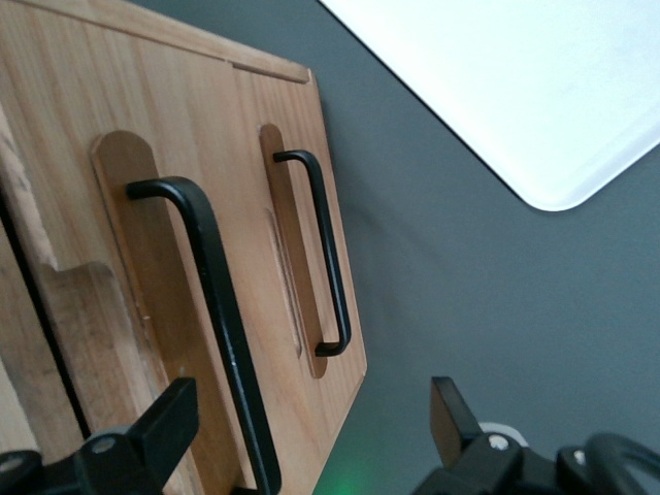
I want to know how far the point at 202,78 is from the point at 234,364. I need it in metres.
0.161m
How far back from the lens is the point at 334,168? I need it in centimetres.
42.5cm
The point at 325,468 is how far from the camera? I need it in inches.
21.6in
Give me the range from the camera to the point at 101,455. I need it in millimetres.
95mm
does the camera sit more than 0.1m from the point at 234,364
yes
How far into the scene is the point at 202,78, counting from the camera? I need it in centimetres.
22.7cm
